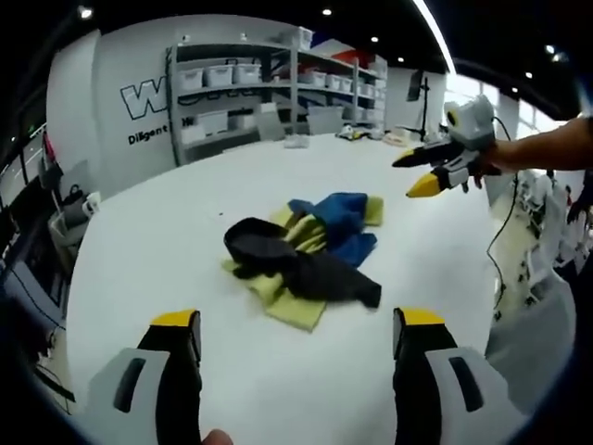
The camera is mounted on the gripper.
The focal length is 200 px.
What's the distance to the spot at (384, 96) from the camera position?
It's roughly 3844 mm from the lens.
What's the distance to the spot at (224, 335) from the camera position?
It's roughly 210 mm from the lens.
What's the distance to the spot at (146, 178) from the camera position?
It's roughly 1838 mm from the lens.
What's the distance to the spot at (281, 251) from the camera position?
It's roughly 274 mm from the lens.
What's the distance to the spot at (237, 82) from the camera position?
It's roughly 1690 mm from the lens.
